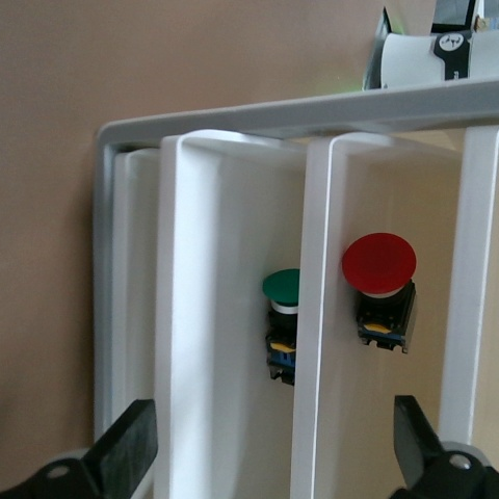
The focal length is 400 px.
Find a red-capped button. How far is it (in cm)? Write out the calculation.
Position in the image: (378, 264)
Edges: (342, 263), (416, 263)
Size in the image = 416 − 342 = 74 px
Actual size ≈ 3.7 cm
Depth = focal length × actual size ÷ size in the image = 400 × 3.7 ÷ 74 = 20.0 cm
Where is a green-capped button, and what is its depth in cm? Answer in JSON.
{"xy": [282, 285], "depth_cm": 26.4}
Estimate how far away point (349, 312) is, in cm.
21.9
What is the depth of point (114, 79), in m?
0.254
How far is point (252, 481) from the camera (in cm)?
26.8
